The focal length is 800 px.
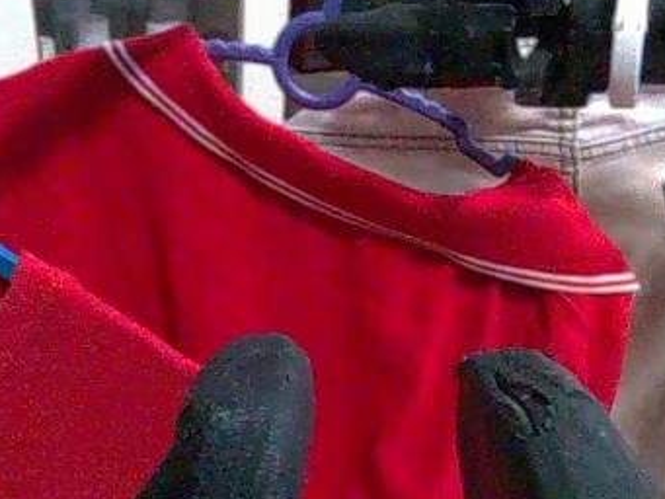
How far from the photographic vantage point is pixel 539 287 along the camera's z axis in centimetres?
36.8

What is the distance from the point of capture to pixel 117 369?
228mm

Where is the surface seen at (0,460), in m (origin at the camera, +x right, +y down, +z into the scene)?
(-0.107, 0.069, 0.251)

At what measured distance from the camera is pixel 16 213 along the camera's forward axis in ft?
1.226

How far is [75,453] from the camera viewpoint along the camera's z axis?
0.801 ft

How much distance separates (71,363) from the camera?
22.9 centimetres

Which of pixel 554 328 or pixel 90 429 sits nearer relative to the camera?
pixel 90 429

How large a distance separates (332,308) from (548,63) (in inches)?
6.00

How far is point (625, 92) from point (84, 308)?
0.632ft

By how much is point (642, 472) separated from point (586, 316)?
0.314 m

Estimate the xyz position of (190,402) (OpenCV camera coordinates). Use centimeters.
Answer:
(-1.5, 1.6, 8.1)

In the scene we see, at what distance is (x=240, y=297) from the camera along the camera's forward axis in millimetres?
375

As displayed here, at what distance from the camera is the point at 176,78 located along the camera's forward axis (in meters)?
0.347

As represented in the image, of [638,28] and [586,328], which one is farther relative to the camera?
[586,328]

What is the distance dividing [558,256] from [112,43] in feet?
0.718

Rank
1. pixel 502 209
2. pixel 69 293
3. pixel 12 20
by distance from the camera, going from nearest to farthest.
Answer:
pixel 69 293, pixel 502 209, pixel 12 20

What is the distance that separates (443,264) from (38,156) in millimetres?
195

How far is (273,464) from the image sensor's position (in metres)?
0.071

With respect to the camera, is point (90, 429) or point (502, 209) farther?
point (502, 209)

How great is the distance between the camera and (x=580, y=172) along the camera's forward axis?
1.316 feet

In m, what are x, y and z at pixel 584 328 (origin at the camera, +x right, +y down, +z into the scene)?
(0.117, 0.037, 0.372)

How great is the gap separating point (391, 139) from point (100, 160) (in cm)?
13.9

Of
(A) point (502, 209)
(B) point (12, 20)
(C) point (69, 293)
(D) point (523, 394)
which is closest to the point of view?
(D) point (523, 394)
